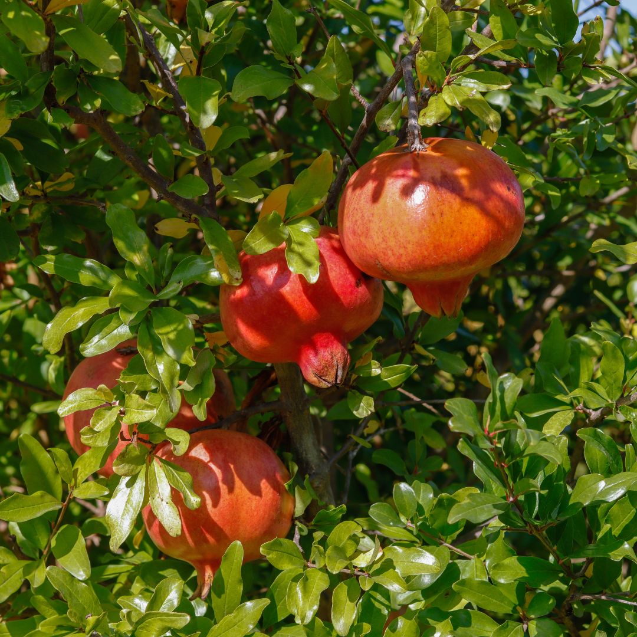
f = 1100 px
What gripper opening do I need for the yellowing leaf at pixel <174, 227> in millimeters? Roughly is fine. In reality, the yellowing leaf at pixel <174, 227> is 12 millimetres wide.
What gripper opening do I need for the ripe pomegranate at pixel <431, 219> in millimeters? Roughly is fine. In reality, the ripe pomegranate at pixel <431, 219> is 93 millimetres wide.
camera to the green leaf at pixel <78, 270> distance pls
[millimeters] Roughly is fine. The camera is separated from the green leaf at pixel <78, 270> by 603 millimetres.
